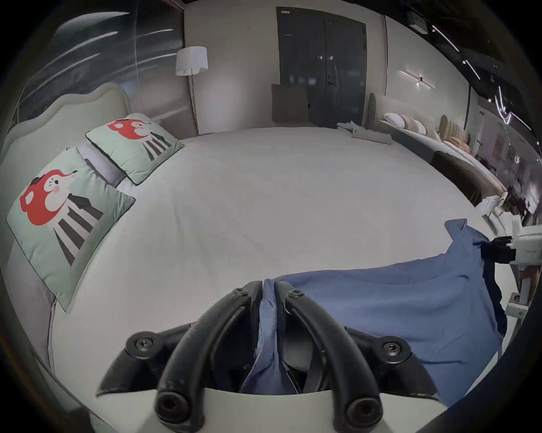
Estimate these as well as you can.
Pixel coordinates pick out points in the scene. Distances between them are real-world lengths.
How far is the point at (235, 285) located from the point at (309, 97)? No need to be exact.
2714 mm.
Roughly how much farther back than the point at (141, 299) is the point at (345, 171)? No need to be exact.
276 mm.
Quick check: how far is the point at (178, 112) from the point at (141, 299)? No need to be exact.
2280 mm.
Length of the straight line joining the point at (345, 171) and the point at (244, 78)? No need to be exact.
2313 mm.
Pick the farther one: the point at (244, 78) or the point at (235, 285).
The point at (244, 78).
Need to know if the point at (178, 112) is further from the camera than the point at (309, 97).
No.
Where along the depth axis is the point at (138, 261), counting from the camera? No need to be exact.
244 mm.
